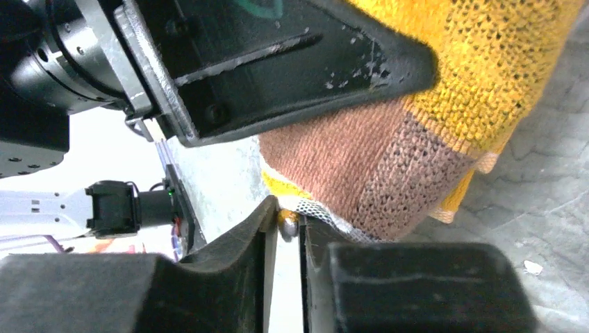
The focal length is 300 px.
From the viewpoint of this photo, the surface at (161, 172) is 29 in away.
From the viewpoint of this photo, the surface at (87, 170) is 28 in away.
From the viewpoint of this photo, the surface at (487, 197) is 4 in away.
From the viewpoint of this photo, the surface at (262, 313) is 4 in away.
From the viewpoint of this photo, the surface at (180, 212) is 20 in away.
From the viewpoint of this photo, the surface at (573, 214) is 3 in away.
